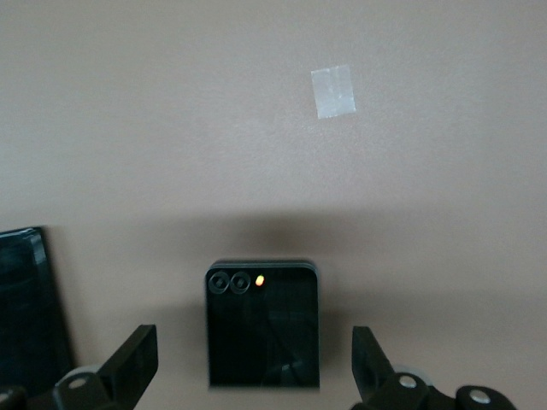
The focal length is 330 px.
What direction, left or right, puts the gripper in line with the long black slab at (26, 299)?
Left.

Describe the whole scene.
A dark phone lies face down on a plain beige surface, with a small lit spot beside its lenses. Another glossy dark object is partly in view at the left edge, and a small piece of pale, translucent tape is stuck to the surface near the top. Black gripper fingers reach in from the bottom.

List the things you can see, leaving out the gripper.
A dark phone, a glossy dark object, a piece of pale tape and a beige surface.

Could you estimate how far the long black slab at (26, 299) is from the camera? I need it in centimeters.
Roughly 21.6 centimetres.

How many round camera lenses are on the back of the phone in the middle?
Two lenses.

